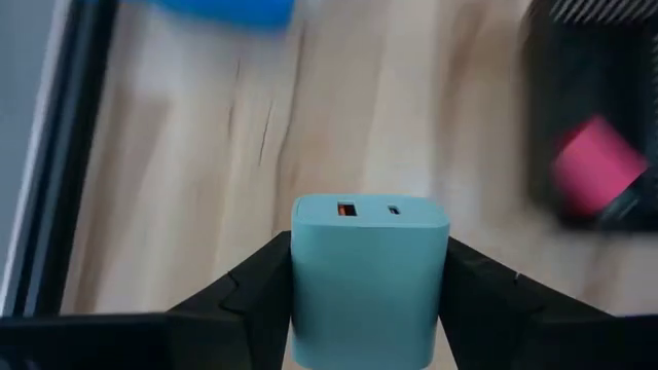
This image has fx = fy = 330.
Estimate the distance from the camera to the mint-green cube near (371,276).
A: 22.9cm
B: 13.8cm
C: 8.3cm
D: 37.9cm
C
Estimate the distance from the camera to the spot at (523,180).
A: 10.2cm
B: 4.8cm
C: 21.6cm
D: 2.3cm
C
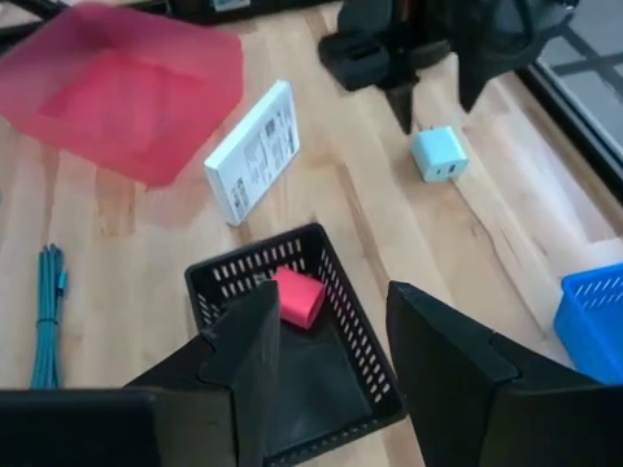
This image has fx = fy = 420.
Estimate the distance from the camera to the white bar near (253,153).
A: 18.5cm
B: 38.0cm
B
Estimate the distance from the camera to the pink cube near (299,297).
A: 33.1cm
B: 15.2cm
A
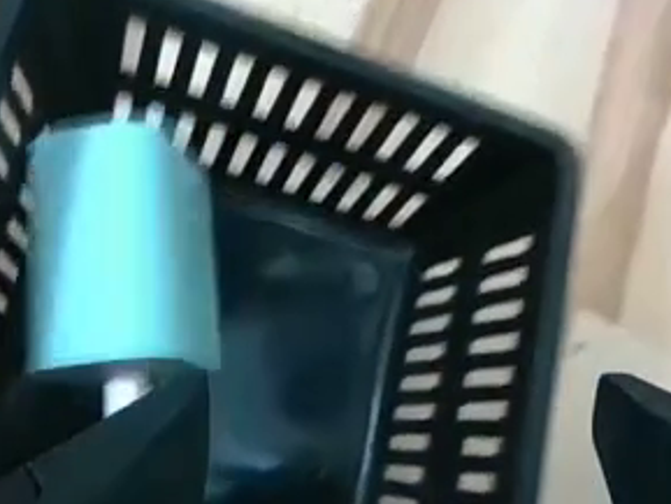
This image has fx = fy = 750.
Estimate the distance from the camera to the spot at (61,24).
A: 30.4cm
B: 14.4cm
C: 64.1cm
B
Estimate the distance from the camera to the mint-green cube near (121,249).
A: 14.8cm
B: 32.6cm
A
